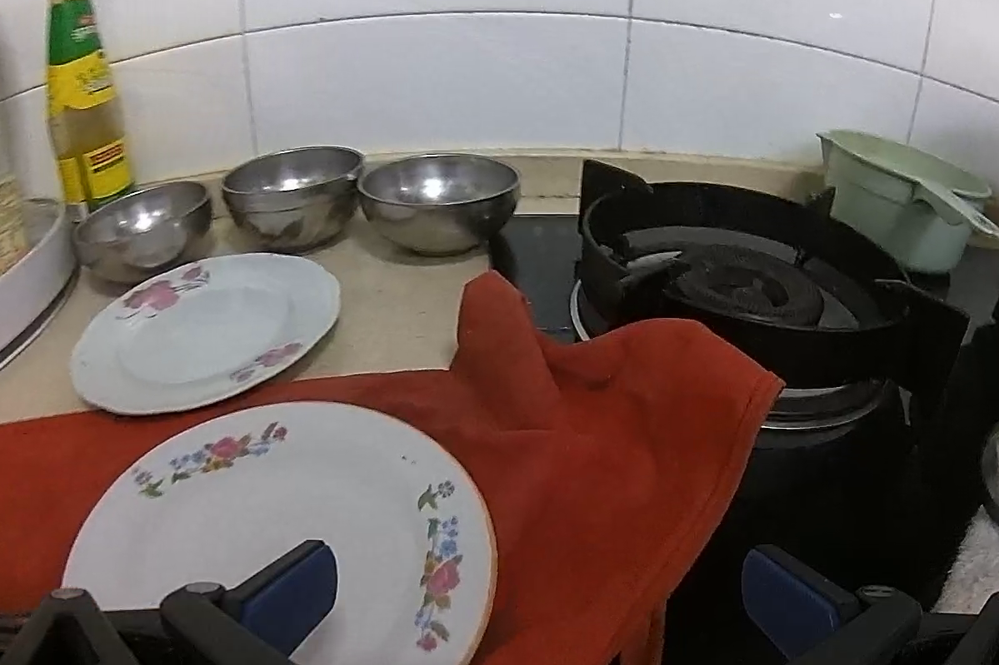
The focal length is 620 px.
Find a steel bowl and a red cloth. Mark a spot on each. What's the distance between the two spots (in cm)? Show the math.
Steel bowl: pixel (447, 210), depth ≈ 38.5 cm
Red cloth: pixel (605, 455), depth ≈ 23.9 cm
Gap in the image plane ≈ 16.7 cm
Depth gap = 38.5 − 23.9 = 14.6 cm
Distance = √(gap in the image plane² + depth gap²) = √(16.7² + 14.6²) = 22.2 cm
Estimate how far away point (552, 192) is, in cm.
54.0
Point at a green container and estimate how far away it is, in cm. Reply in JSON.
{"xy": [901, 196], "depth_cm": 40.8}
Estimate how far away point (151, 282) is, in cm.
37.3
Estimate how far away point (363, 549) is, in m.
0.224
